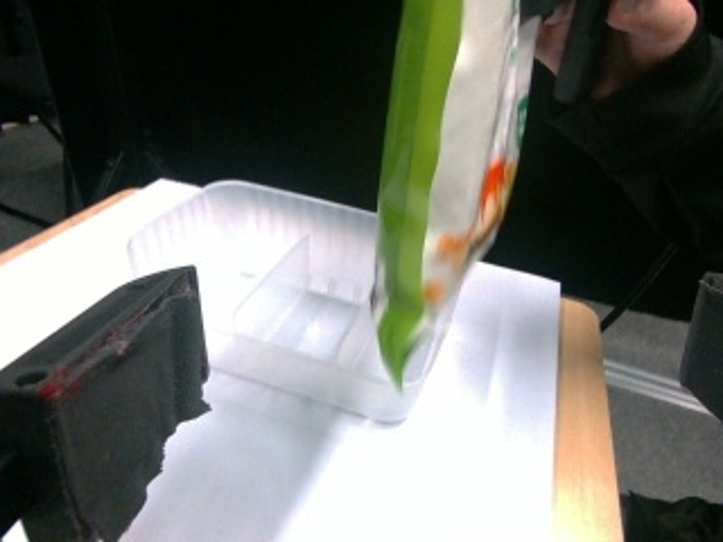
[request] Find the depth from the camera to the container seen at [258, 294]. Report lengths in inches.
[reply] Close to 14.8 inches.
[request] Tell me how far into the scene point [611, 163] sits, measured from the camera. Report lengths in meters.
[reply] It's about 0.328 meters away.
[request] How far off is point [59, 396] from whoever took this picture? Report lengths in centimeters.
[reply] Maybe 5.7 centimeters.
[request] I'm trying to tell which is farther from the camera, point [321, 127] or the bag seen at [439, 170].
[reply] Probably point [321, 127].
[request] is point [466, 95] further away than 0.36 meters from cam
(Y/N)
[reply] N
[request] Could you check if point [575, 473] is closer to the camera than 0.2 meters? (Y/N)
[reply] N
